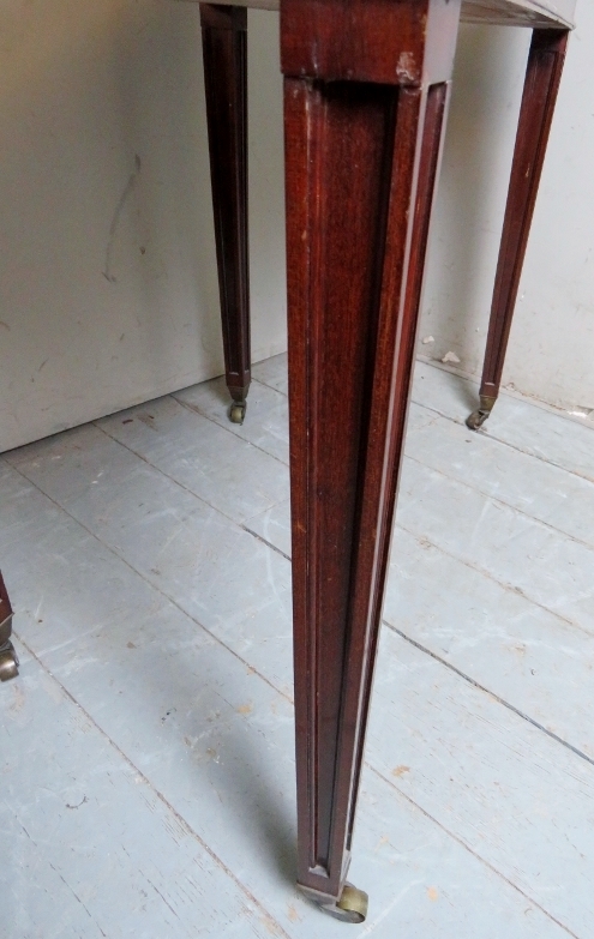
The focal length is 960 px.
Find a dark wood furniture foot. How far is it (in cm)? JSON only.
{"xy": [521, 205], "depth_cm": 135.3}
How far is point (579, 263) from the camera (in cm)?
148.6
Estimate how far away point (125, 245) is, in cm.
144.5
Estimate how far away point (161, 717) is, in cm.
105.1
